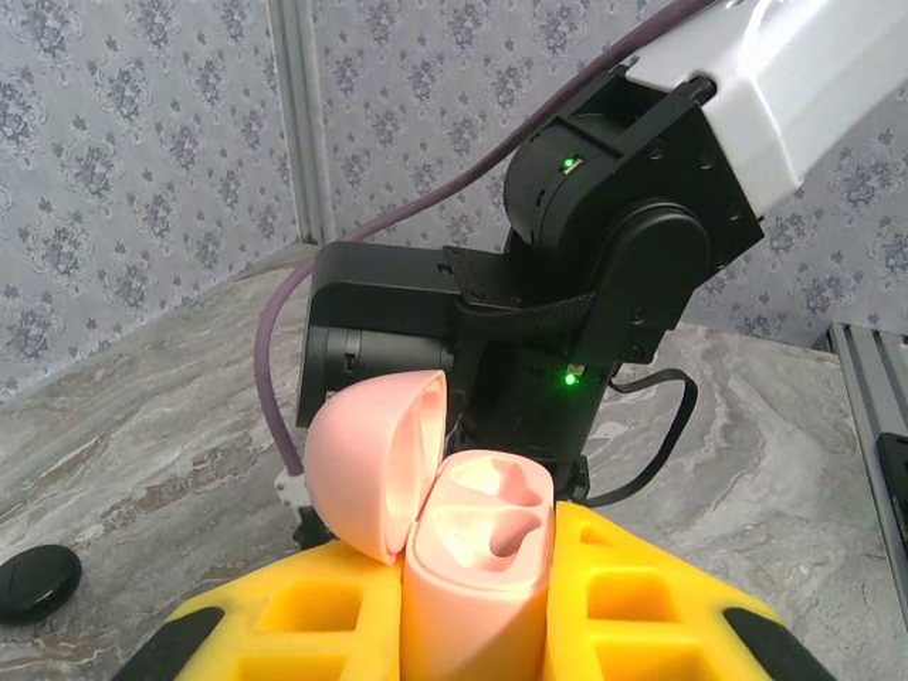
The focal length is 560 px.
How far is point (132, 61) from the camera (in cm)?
56.3
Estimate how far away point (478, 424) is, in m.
0.211
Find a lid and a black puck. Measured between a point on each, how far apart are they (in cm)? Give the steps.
Lid: pixel (376, 436), depth ~ 7.0 cm
Black puck: pixel (39, 578), depth ~ 33.4 cm
Difference across the image ~ 27.4 cm
Depth difference = 33.4 - 7.0 = 26.4 cm
Distance = sqrt(difference across the image**2 + depth difference**2) = sqrt(27.4**2 + 26.4**2) = 38.0 cm
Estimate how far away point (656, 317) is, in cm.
17.9
